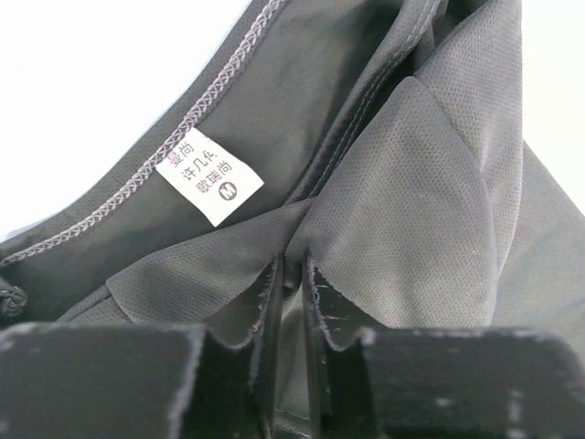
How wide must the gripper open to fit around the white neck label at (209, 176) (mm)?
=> 30 millimetres.
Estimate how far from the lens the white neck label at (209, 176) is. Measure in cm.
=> 12.9 centimetres.
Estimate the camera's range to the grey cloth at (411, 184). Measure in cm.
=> 13.9 centimetres.
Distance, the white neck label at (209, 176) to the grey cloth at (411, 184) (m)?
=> 0.077 metres.
